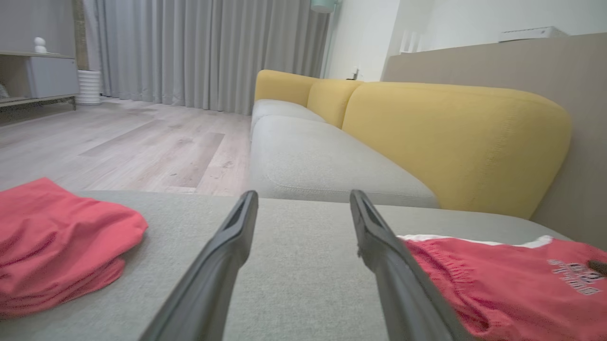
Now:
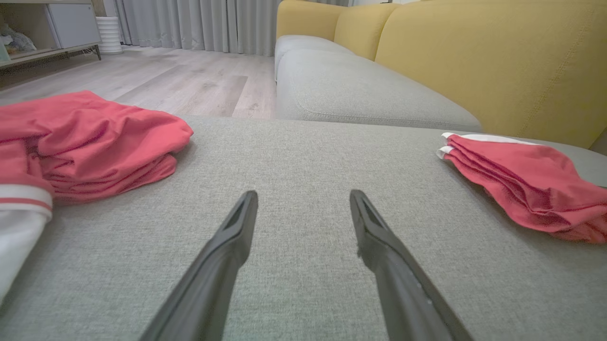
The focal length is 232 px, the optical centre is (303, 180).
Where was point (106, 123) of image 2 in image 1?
[54, 234]
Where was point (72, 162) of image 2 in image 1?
[10, 277]
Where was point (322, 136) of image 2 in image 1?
[281, 223]
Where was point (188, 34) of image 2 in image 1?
[169, 91]
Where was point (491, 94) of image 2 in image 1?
[440, 167]
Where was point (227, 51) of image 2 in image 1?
[207, 108]
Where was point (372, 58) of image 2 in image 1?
[340, 126]
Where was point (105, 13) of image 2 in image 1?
[88, 67]
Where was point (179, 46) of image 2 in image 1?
[159, 101]
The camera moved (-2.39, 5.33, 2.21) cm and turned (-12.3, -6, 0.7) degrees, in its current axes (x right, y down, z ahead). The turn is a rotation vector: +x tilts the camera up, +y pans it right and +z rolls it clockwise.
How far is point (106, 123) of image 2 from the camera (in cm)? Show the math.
Same point in image 1: (54, 234)
Lens distortion: too large to triangulate
Estimated depth ≈ 18.9 cm
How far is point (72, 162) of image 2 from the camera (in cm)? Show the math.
Same point in image 1: (10, 277)
Lens distortion: too large to triangulate
Estimated depth ≈ 17.6 cm
